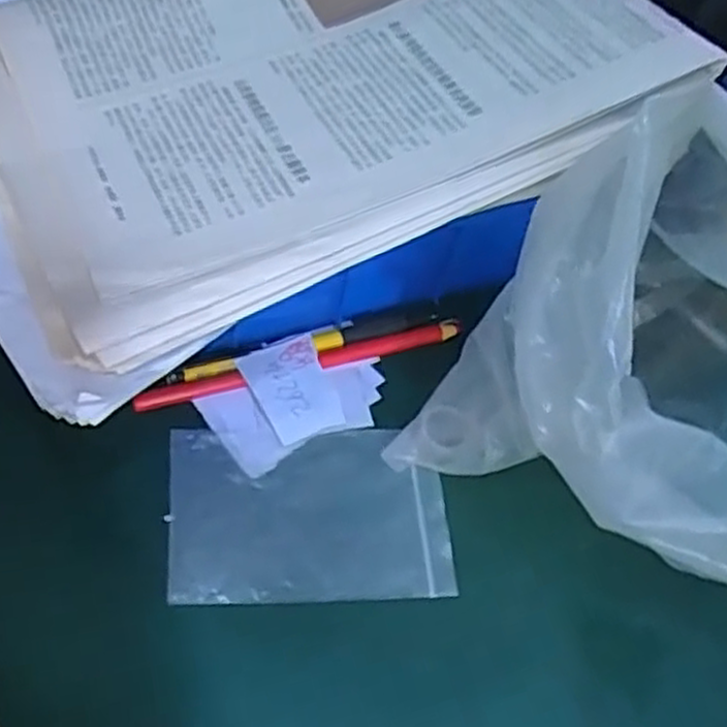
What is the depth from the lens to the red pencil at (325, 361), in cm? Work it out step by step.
Edge pixels: (133, 404), (461, 328)
Actual size across the view ≈ 16.6 cm
Size in the image = sqrt((461 - 133)^2 + (404 - 328)^2) = 337 px
Focal length ≈ 800 px
Distance from the camera = focal length * actual size / size in the image = 800 * 16.6 / 337 = 39.4 cm
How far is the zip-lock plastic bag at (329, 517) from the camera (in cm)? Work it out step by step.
Edge pixels: (165, 517), (446, 517)
Actual size across the view ≈ 12.6 cm
Size in the image = 446 - 165 = 281 px
Distance from the camera = focal length * actual size / size in the image = 800 * 12.6 / 281 = 35.9 cm
